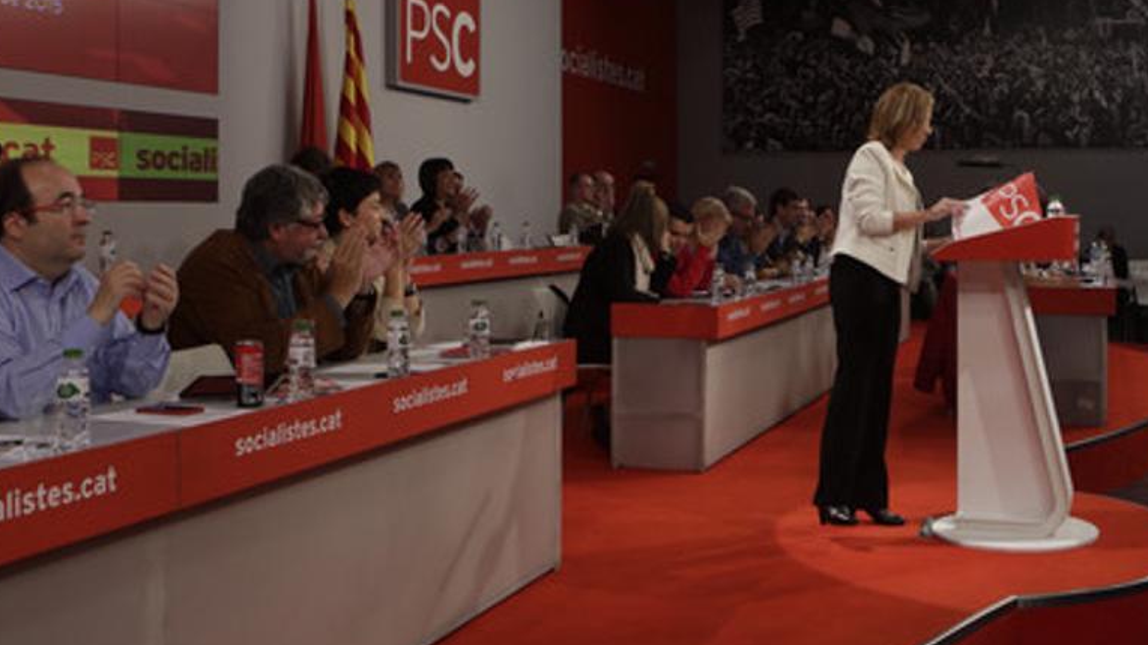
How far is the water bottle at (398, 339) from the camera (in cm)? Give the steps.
Edge pixels: (398, 309), (398, 376)
Actual size: about 15.7 cm
Size in pixels = 376 - 309 = 67 px
Focal length: about 1330 px
Depth = focal length * actual size / size in pixels = 1330 * 15.7 / 67 = 311.7 cm
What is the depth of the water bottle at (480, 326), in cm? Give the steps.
Edge pixels: (479, 301), (479, 358)
Actual size: about 15.1 cm
Size in pixels = 358 - 301 = 57 px
Depth = focal length * actual size / size in pixels = 1330 * 15.1 / 57 = 352.3 cm
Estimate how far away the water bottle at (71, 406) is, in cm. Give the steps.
Edge pixels: (71, 348), (71, 450)
Actual size: about 16.3 cm
Size in pixels = 450 - 348 = 102 px
Depth = focal length * actual size / size in pixels = 1330 * 16.3 / 102 = 212.5 cm
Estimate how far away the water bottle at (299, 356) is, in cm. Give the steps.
Edge pixels: (305, 321), (297, 399)
Actual size: about 16.2 cm
Size in pixels = sqrt((305 - 297)^2 + (399 - 321)^2) = 78 px
Depth = focal length * actual size / size in pixels = 1330 * 16.2 / 78 = 276.2 cm
